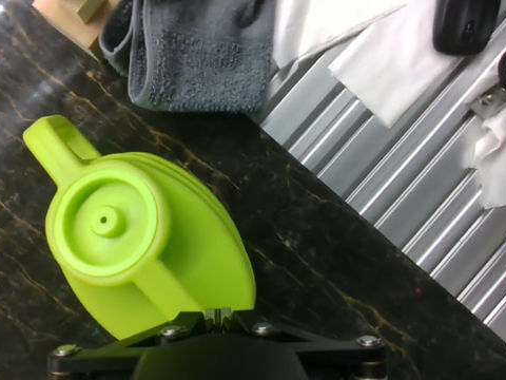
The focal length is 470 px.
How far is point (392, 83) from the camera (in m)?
0.48
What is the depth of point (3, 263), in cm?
45.8
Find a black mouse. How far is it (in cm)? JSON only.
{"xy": [466, 17], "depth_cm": 45.9}
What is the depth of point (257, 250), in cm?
47.8
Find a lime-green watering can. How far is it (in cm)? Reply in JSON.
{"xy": [144, 242], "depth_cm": 29.7}
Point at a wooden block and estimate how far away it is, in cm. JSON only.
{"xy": [81, 32], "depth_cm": 40.0}
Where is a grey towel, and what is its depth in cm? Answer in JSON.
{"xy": [189, 46], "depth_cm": 42.3}
